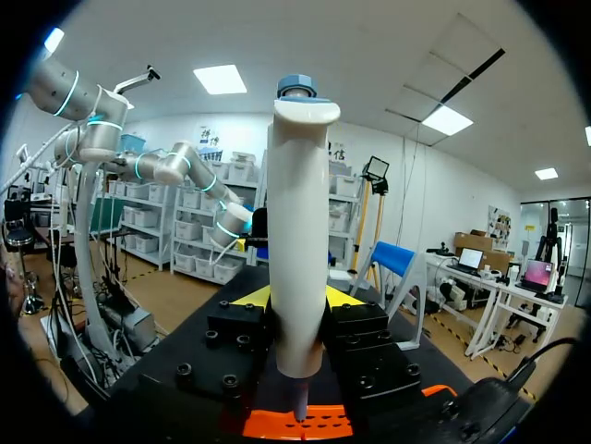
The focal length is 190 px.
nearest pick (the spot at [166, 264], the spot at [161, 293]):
spot at [161, 293]
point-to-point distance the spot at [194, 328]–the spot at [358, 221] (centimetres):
204
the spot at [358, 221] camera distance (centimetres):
217
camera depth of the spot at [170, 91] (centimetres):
201
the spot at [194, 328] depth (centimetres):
37
